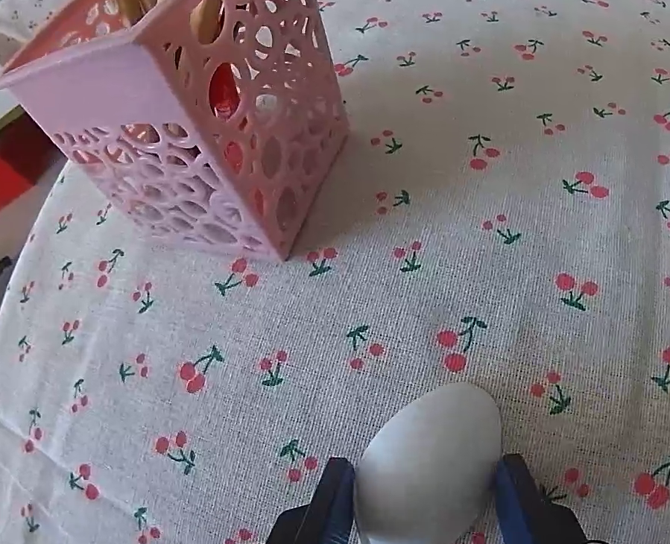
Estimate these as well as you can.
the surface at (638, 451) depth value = 10.3 centimeters
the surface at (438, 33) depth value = 20.7 centimeters
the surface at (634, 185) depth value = 14.3 centimeters
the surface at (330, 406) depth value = 13.3 centimeters
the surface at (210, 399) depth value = 14.5 centimeters
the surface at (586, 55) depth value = 18.3 centimeters
